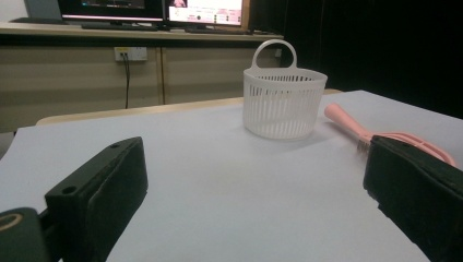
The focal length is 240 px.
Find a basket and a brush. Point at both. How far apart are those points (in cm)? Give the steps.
Basket: pixel (283, 102), depth ≈ 33.9 cm
Brush: pixel (349, 122), depth ≈ 39.2 cm
Offset in the image plane ≈ 12.5 cm
Depth offset = 39.2 - 33.9 = 5.3 cm
Total distance = √(offset in the image plane² + depth offset²) = √(12.5² + 5.3²) = 13.6 cm
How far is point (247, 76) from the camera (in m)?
0.352
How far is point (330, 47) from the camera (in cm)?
137.6
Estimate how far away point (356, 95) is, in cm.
63.5
